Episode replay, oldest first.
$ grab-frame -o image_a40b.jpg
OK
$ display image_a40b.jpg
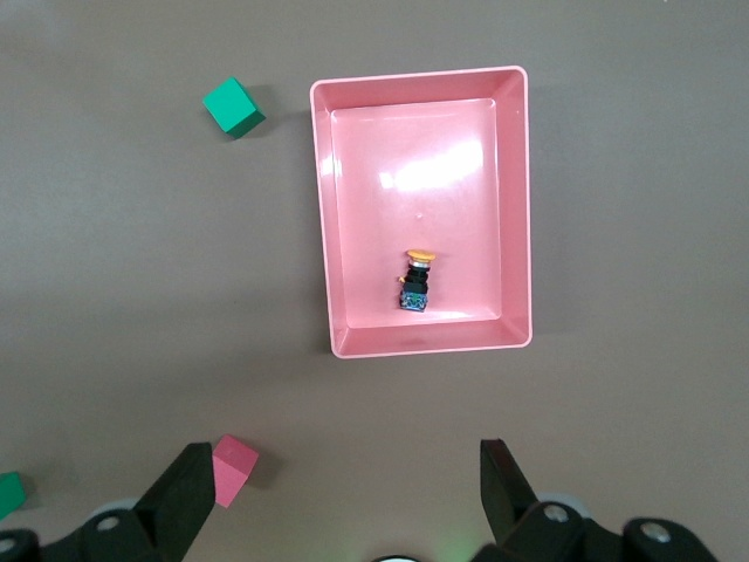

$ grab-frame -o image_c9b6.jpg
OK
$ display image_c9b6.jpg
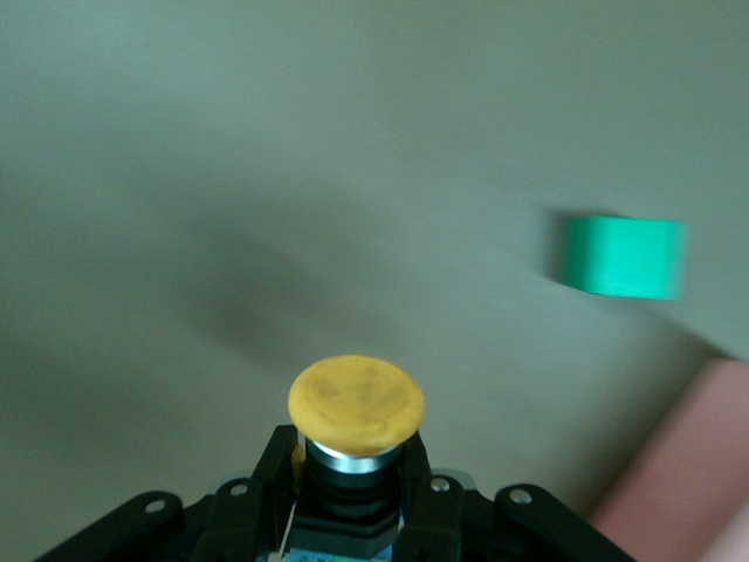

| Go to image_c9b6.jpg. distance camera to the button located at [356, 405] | 130 mm |
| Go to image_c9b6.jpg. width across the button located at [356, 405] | 40 mm |
